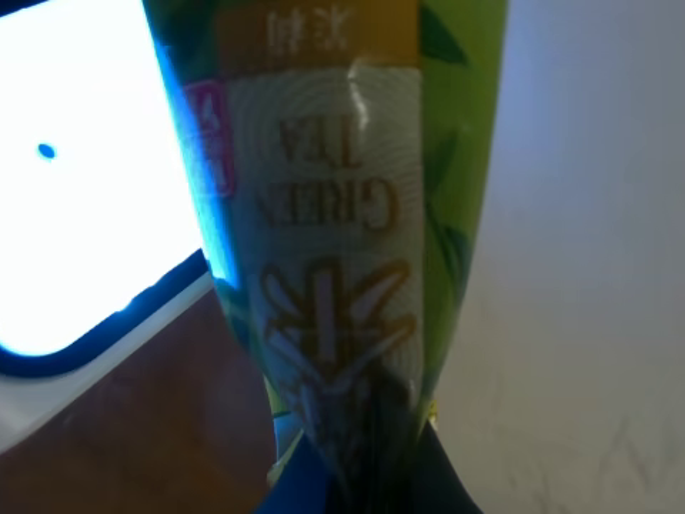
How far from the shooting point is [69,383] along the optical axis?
0.369 ft

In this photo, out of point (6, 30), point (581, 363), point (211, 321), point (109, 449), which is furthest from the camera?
point (211, 321)

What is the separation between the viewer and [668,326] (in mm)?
180

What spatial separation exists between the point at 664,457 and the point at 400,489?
10.03 inches

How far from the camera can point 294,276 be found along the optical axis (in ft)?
0.22

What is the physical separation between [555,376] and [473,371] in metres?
0.04

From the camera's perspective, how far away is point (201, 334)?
23.4 centimetres

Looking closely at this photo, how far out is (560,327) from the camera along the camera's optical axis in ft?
0.67

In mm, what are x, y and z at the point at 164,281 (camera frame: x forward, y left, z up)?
(126, 47, -7)

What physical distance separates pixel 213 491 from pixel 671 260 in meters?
0.23

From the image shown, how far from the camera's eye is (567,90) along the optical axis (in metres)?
0.13

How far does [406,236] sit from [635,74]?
10.4 centimetres

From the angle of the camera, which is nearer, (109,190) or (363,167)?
(363,167)

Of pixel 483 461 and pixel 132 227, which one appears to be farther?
pixel 483 461

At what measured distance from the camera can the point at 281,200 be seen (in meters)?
0.06

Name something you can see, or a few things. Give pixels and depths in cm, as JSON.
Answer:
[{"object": "glowing blue-rimmed scanner", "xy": [43, 186], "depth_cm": 10.3}]

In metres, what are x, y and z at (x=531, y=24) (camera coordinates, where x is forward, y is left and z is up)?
(0.126, -0.053, 0.065)

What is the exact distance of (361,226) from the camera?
6.4 centimetres
